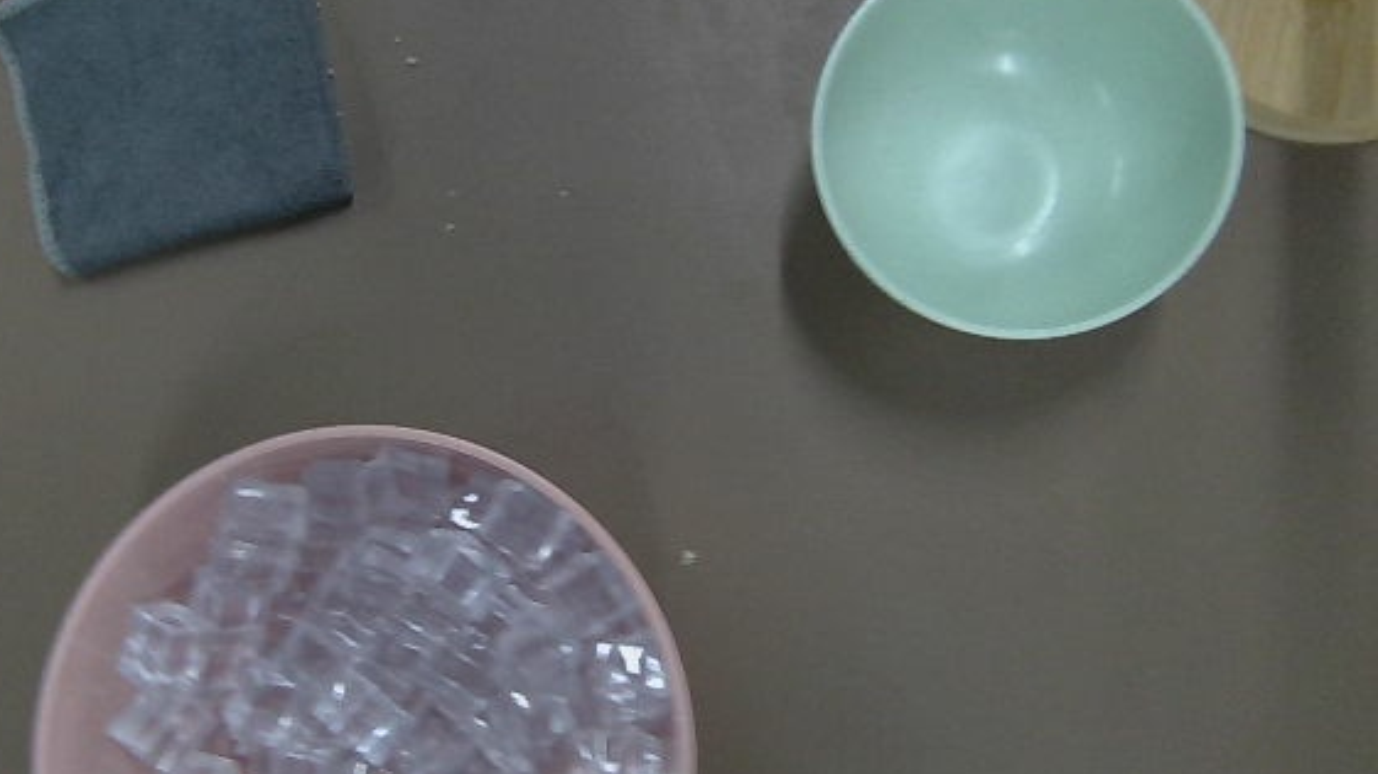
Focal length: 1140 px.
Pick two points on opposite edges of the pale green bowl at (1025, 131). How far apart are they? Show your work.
Actual span ≈ 13.3 cm
Edges: (814, 135), (1241, 135)
Span in pixels = 1241 - 814 = 427 px
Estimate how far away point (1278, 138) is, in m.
0.409
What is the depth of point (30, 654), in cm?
44.7
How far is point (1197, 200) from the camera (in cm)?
36.5
